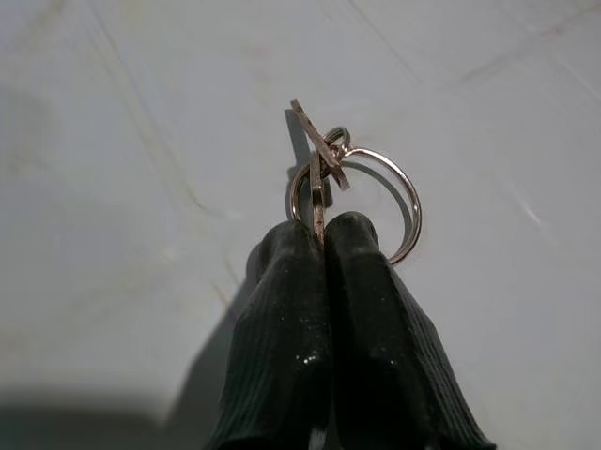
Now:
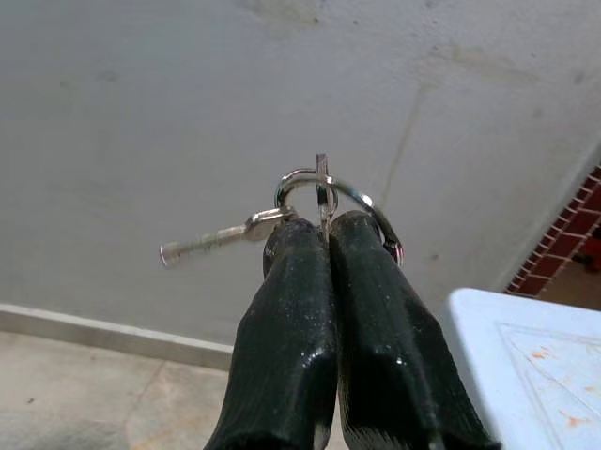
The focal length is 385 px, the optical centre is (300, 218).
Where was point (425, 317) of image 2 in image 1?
on the gripper
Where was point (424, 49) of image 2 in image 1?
out of view
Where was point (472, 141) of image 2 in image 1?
out of view
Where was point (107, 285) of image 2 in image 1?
out of view
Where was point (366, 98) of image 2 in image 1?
out of view
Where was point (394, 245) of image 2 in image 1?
on the gripper
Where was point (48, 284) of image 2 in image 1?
out of view
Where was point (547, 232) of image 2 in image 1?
out of view
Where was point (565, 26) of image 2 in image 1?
out of view
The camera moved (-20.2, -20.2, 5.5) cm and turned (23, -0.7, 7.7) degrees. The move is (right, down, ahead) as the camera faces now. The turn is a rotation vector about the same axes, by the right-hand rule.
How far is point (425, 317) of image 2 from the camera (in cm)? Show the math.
Match in image 1: it moves with the camera, so can't triangulate
Depth: about 6.4 cm
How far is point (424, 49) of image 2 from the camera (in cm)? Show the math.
Match in image 1: out of view, so can't triangulate
Depth: about 53.6 cm
